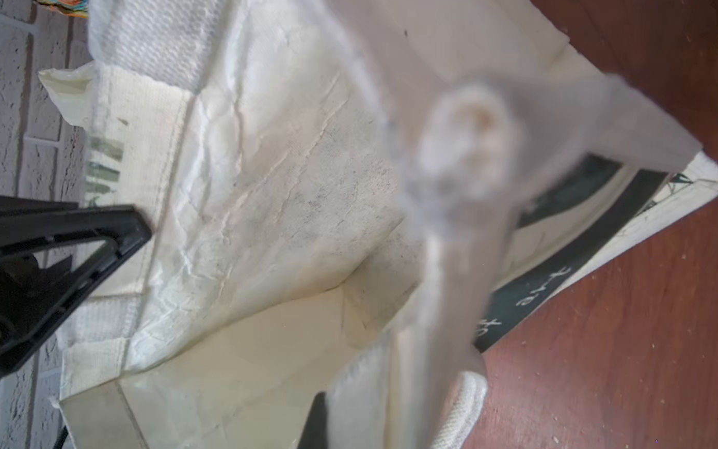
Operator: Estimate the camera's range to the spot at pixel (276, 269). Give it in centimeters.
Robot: Close to 24.4 cm.
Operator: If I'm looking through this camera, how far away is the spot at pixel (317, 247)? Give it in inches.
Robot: That's 10.0 in.
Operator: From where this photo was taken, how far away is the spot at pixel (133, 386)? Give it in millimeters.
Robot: Roughly 212 mm.
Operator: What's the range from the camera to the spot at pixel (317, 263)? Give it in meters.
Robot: It's about 0.268 m away.
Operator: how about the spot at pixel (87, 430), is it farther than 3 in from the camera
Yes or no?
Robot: yes
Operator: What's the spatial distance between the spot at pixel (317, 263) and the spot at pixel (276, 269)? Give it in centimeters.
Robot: 3.5 cm or so.
